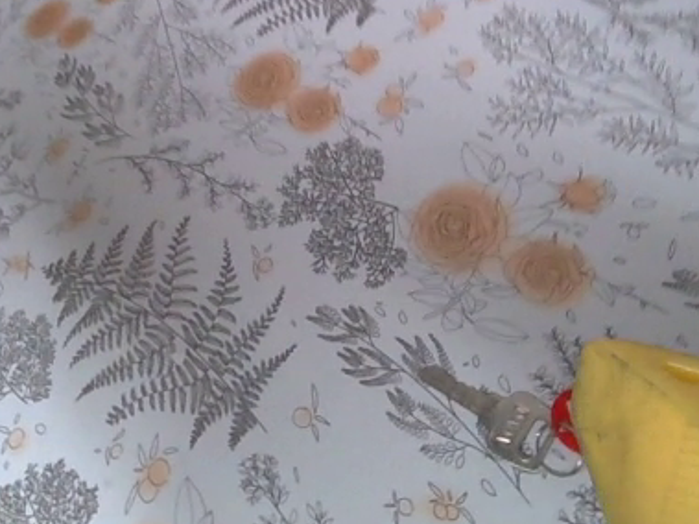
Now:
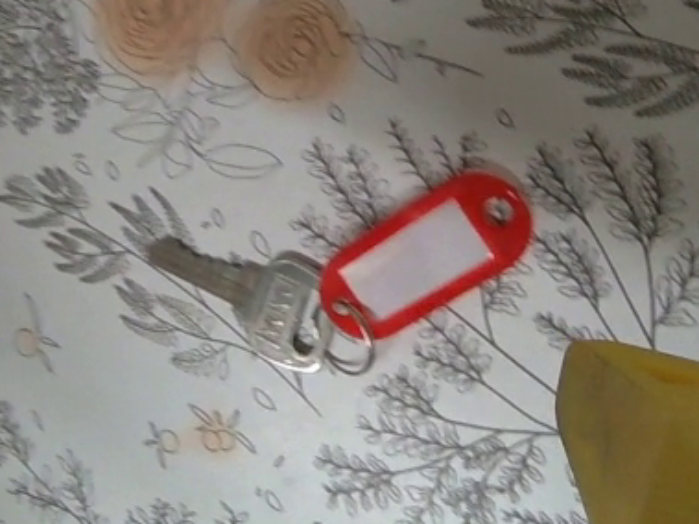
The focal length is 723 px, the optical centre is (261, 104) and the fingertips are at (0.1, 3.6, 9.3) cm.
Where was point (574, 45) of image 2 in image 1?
out of view
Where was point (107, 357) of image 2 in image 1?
[368, 438]
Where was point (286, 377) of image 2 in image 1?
[508, 474]
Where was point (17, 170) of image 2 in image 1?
[327, 303]
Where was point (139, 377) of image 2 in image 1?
[391, 456]
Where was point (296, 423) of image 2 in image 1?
[510, 508]
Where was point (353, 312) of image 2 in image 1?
[572, 429]
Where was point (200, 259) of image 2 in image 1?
[458, 384]
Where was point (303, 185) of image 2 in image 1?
[541, 353]
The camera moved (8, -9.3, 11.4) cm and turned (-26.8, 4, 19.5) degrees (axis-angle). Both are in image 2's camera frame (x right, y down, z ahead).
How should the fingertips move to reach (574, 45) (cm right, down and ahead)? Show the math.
Match in image 1: out of view, so can't triangulate
Depth: about 14.7 cm
Right of the camera = (x - centre x) * depth / focal length = (574 - 261) * 14.7 / 723 = 6.4 cm
Down from the camera = (y - centre y) * depth / focal length = (45 - 104) * 14.7 / 723 = -1.2 cm
From the fingertips = (right, down, depth) - fingertips = (6.4, -1.2, 14.7) - (0.1, 3.6, 9.3) = (6.3, -4.8, 5.4) cm
Between the fingers? no
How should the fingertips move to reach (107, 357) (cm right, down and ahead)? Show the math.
Match in image 1: (368, 438)
Lens distortion: small
With the camera's turn undone = (368, 438) rotated by (26.8, -4, -19.5) degrees = (351, 43)
Shift in y = 43 - 357 = -314 px
Pixels from centre = 43 - 104 = -61 px
Depth = (focal length * move down - pixels from centre * move ahead) / shift = (723 * (-9.3) - (-61) * 11.4) / (-314) = (-6723.9 - (-695.4)) / (-314) = -6028.5 / (-314) = 19.2 cm
Right of the camera = (x - centre x) * depth / focal length = (107 - 261) * 19.2 / 723 = -4.1 cm
Down from the camera = (y - centre y) * depth / focal length = (357 - 104) * 19.2 / 723 = 6.7 cm
From the fingertips = (right, down, depth) - fingertips = (-4.1, 6.7, 19.2) - (0.1, 3.6, 9.3) = (-4.2, 3.1, 9.9) cm
Between the fingers? no
